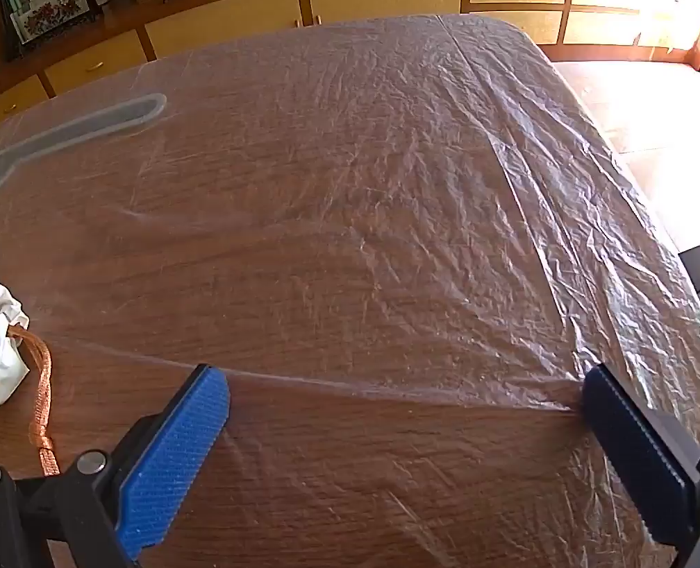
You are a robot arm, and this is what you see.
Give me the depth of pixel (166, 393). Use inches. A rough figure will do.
about 5 in
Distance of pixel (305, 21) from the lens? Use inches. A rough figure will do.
about 48 in
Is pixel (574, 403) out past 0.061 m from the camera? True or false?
true
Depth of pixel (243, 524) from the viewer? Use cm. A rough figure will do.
about 10 cm
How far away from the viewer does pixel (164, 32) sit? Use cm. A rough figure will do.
about 115 cm
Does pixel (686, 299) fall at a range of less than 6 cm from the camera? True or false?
false
